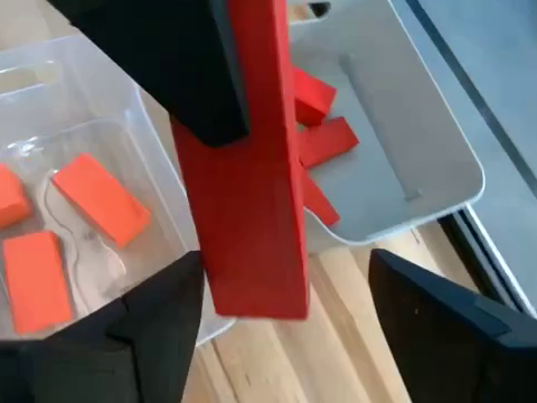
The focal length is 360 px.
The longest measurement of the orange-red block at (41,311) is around 6.1 centimeters.
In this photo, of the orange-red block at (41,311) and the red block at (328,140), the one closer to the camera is the orange-red block.
